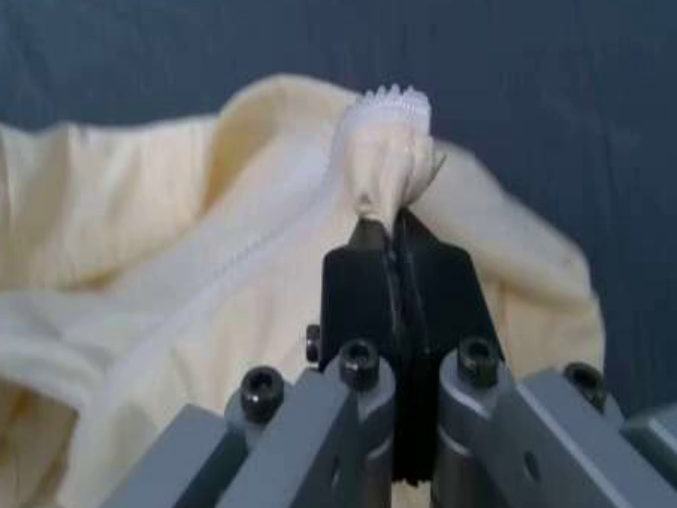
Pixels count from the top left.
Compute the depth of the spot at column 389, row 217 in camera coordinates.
134 mm
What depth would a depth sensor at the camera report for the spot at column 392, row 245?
127 mm
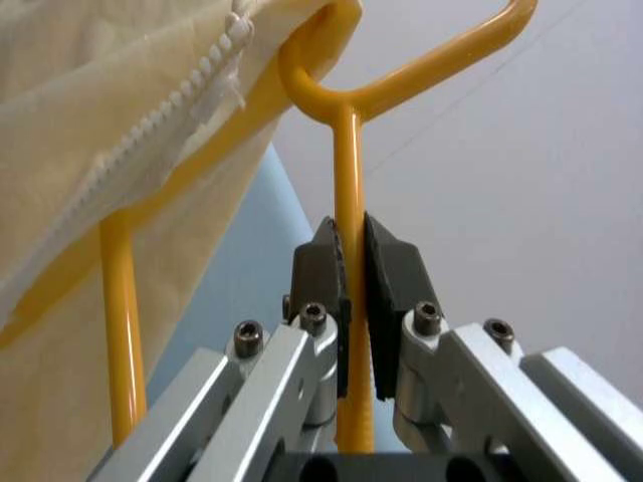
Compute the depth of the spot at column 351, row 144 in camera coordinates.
137 mm
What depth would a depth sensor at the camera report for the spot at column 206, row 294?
571 mm
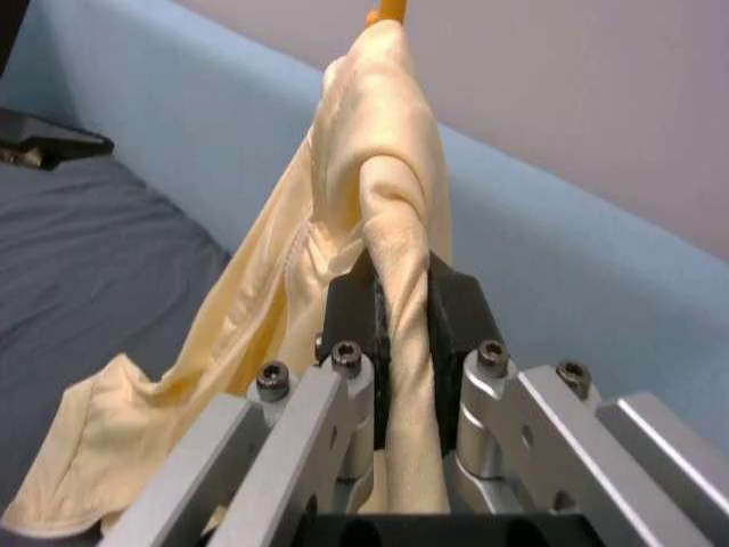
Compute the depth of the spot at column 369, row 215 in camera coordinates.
131 mm
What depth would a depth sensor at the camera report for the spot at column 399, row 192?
131 mm
